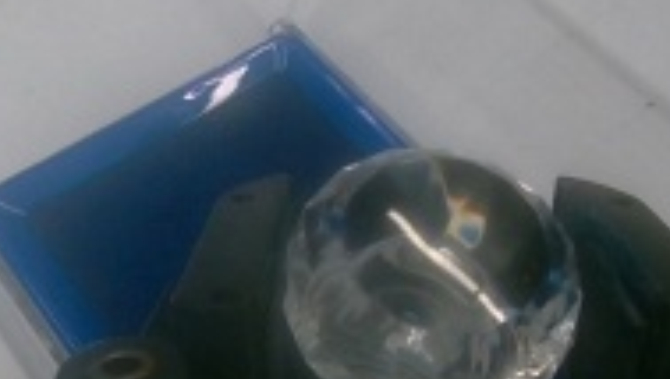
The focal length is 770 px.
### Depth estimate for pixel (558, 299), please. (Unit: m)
Around 0.086 metres

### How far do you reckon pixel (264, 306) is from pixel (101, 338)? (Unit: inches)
Around 2.9 inches

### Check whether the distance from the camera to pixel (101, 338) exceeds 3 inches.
Yep

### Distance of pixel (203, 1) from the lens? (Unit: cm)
Around 21.4 centimetres

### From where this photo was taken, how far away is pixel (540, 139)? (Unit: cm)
Around 19.6 centimetres

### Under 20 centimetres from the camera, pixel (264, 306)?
Yep

